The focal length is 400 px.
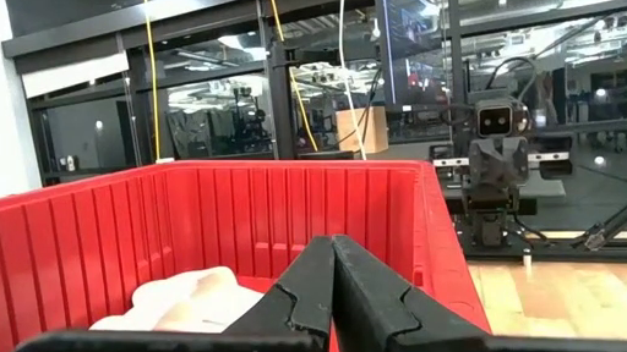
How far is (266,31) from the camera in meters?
4.30

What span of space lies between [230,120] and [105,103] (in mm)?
1730

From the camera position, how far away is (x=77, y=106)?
5.04 meters

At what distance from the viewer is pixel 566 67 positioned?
150.08 inches

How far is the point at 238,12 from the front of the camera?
4376 mm

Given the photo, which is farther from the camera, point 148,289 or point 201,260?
point 201,260

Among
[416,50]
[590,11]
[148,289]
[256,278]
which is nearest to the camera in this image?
[148,289]

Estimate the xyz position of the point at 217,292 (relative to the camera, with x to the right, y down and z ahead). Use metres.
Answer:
(-0.127, 0.154, 0.513)

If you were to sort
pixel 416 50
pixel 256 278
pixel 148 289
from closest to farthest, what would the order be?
pixel 148 289, pixel 256 278, pixel 416 50

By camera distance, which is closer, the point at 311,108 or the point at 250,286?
the point at 250,286

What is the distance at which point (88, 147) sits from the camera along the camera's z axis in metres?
5.05

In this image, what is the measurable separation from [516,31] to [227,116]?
3150 mm

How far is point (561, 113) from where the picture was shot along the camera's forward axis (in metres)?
3.81

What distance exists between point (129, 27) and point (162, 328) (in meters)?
5.16

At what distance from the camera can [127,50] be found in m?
4.84

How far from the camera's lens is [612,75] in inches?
146.89

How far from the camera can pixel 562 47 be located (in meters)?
3.83

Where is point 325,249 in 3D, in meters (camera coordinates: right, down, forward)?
(0.003, 0.017, 0.093)

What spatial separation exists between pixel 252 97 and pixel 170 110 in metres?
1.10

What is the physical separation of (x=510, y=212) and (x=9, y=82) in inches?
225.54

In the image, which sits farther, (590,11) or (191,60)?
(191,60)

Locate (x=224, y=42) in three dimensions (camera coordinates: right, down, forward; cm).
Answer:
(-104.3, -156.5, 461.0)

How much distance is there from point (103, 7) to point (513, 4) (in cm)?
460.3
